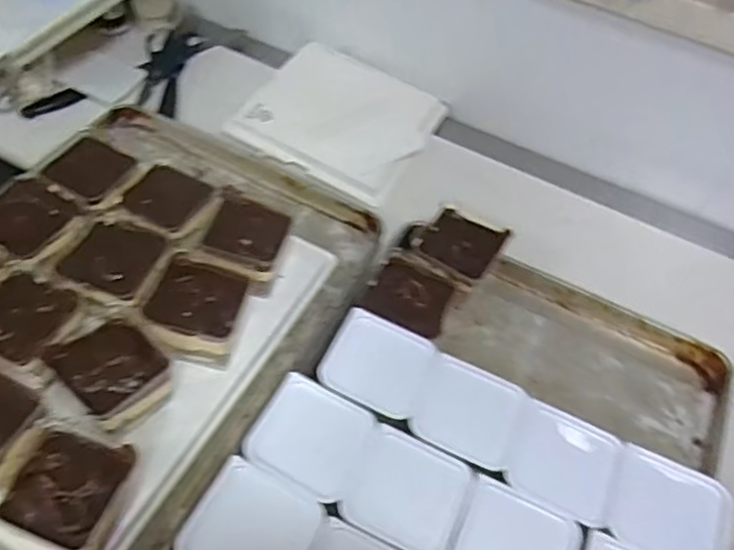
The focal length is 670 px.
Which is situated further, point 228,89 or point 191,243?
point 228,89

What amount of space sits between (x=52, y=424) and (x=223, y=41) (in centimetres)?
73.2

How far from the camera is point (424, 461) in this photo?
59.0cm

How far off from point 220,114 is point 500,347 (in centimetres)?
50.2

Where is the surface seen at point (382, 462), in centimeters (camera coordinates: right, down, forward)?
(1.3, 16.3, 58.3)

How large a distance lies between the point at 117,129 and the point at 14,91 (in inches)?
6.60

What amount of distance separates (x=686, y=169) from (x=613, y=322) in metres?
0.32

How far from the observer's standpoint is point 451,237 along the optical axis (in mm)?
777

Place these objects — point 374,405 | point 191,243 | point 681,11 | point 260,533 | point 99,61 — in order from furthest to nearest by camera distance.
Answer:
point 99,61
point 681,11
point 191,243
point 374,405
point 260,533

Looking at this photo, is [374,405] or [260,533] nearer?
[260,533]

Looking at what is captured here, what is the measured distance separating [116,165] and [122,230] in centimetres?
11.4

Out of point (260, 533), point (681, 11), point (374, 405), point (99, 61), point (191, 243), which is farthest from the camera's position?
point (99, 61)

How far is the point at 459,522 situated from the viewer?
56.1 centimetres

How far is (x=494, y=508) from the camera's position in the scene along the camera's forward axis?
0.57m

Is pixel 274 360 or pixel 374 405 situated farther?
pixel 274 360

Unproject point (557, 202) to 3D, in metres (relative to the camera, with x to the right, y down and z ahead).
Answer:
(0.258, -0.098, 0.924)

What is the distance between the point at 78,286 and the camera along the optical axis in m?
0.63

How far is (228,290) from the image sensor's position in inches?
25.77

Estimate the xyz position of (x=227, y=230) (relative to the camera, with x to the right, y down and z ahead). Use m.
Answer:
(-0.148, -0.048, 0.707)

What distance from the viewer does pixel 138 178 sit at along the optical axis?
73.5 centimetres

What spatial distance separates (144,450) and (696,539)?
1.586 feet

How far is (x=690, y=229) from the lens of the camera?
3.350ft

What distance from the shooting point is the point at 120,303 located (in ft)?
2.05
